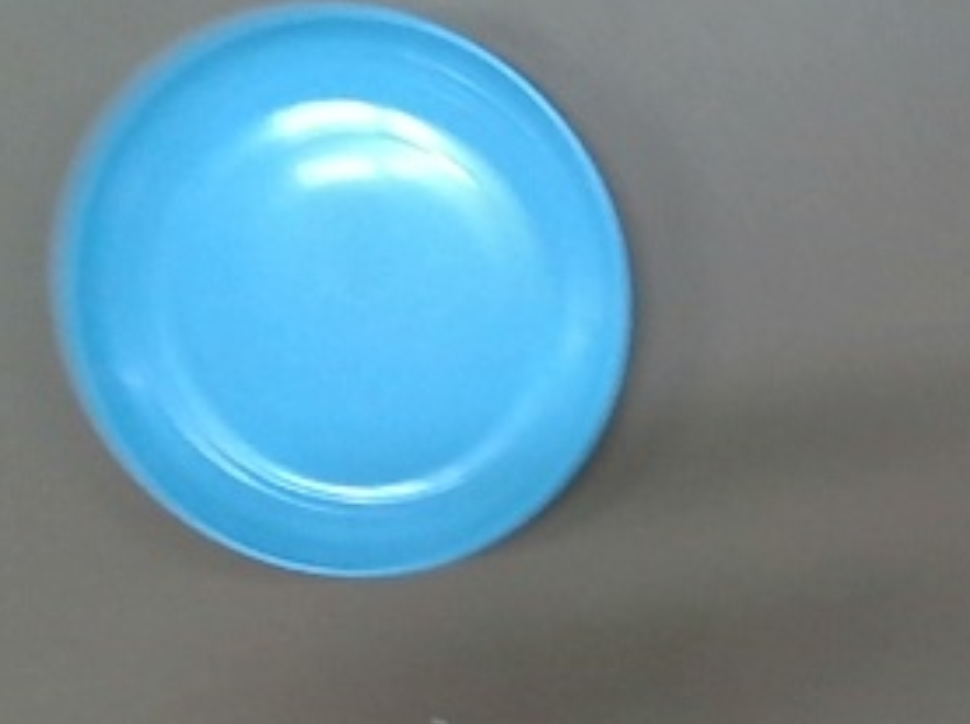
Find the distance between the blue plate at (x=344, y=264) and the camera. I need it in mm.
About 485 millimetres.
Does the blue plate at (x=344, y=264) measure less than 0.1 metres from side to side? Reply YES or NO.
NO
